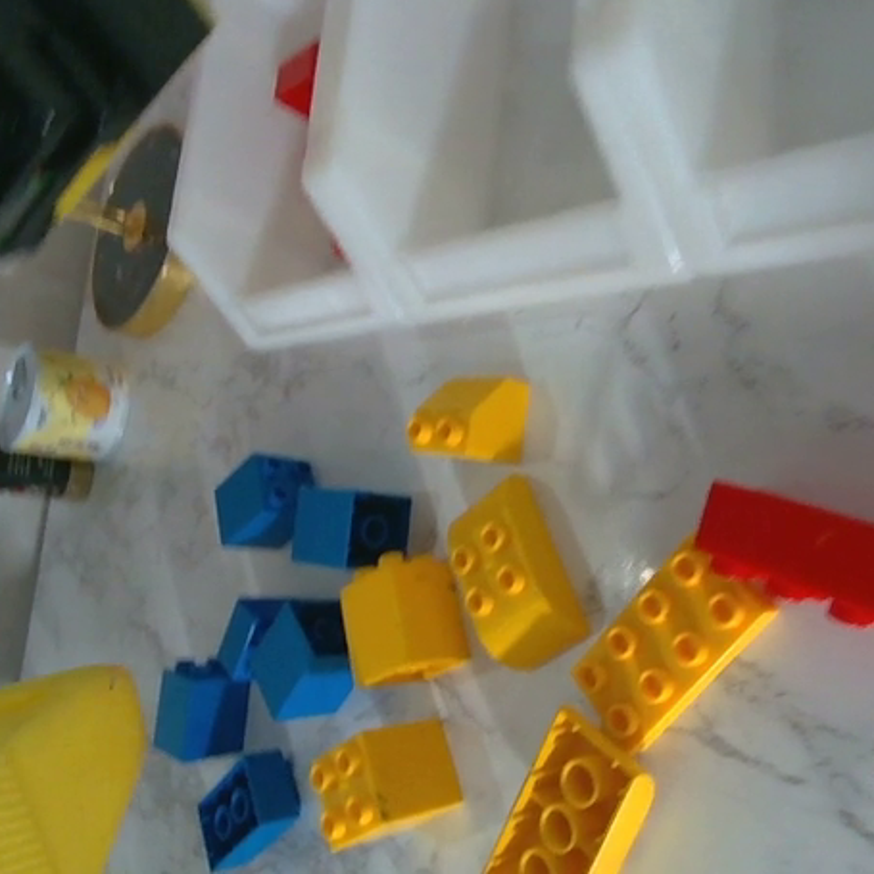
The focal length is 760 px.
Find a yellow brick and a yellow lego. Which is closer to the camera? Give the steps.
Yellow brick: at (579, 811), depth ≈ 22.1 cm
Yellow lego: at (519, 596), depth ≈ 25.0 cm
Compare the depths: 22.1 < 25.0
Closer to the camera: yellow brick
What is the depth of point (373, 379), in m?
0.354
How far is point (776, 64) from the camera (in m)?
0.238
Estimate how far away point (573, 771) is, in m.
0.224
